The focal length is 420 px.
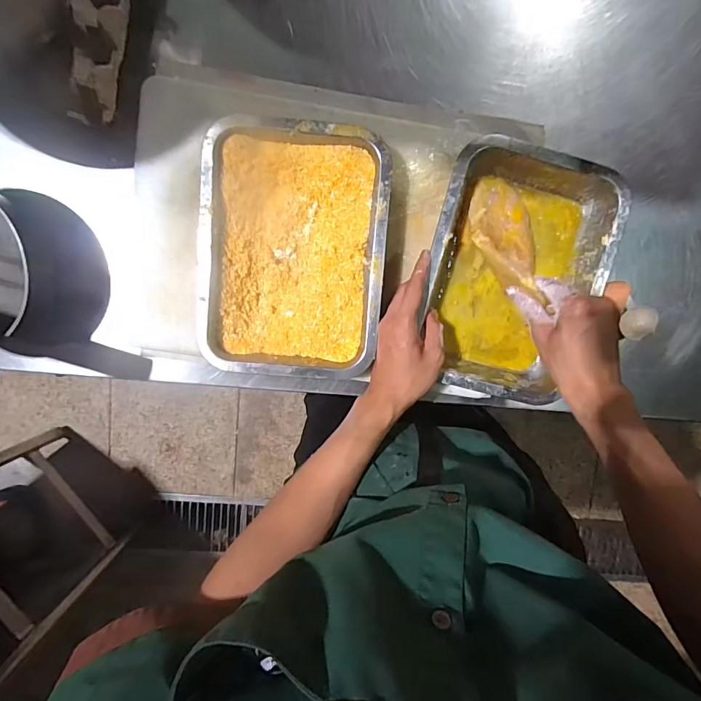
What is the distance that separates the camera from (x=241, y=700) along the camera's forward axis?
0.714 ft

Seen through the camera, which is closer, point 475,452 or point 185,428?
point 475,452

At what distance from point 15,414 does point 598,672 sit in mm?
1704

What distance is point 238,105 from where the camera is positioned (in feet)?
1.547

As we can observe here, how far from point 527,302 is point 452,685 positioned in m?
0.341

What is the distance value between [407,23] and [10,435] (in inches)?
66.54

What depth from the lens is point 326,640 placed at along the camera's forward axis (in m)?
0.220

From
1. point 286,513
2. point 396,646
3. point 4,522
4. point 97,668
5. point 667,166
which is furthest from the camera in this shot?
point 4,522

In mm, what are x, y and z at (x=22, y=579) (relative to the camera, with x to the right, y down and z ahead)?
(-864, 603, 1103)

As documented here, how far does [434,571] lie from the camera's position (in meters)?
0.266

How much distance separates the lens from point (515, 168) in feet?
1.502

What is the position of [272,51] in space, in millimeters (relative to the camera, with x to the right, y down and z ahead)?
(-88, -335, 469)

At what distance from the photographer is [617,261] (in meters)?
0.515

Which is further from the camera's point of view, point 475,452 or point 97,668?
point 475,452

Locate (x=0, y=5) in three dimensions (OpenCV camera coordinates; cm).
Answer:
(-31.2, -30.8, 37.3)

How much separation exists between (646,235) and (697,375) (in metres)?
0.185

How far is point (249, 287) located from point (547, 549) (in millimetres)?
378

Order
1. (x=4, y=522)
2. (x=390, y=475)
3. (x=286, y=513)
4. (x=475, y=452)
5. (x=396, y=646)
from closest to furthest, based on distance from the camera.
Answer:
(x=396, y=646) → (x=286, y=513) → (x=390, y=475) → (x=475, y=452) → (x=4, y=522)

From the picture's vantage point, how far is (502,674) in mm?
216

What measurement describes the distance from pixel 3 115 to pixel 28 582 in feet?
3.860

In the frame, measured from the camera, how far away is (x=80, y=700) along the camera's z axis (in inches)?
9.49

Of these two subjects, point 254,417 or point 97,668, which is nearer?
point 97,668

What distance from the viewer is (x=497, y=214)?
464 mm
